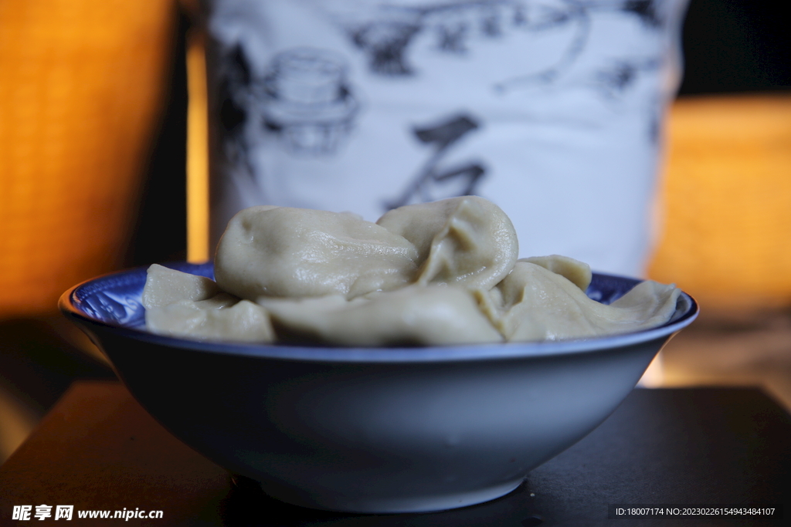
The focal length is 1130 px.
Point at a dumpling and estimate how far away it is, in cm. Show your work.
Location: (385, 319)
Edges: (273, 319), (484, 319)
Apparent size = 484 − 273 = 211 px
Physical size ≈ 5.8 cm
Depth = focal length × physical size / apparent size = 1130 × 5.8 / 211 = 31.1 cm
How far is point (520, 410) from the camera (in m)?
0.312
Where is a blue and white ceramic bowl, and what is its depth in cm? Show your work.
Location: (368, 400)
Edges: (131, 391), (605, 415)
Apparent size = √((605 − 131)² + (415 − 391)²) = 475 px
Physical size ≈ 13.2 cm
Depth = focal length × physical size / apparent size = 1130 × 13.2 / 475 = 31.4 cm
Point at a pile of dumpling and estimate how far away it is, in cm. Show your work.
Location: (388, 283)
Edges: (146, 278), (677, 291)
Apparent size = √((677 − 146)² + (291 − 278)²) = 531 px
Physical size ≈ 16.8 cm
Depth = focal length × physical size / apparent size = 1130 × 16.8 / 531 = 35.8 cm
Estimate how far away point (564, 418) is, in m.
0.322
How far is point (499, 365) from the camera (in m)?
0.299
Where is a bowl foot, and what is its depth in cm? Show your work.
Location: (378, 501)
Edges: (235, 484), (511, 491)
Apparent size = √((511 − 235)² + (491 − 484)²) = 276 px
Physical size ≈ 8.3 cm
Depth = focal length × physical size / apparent size = 1130 × 8.3 / 276 = 34.0 cm
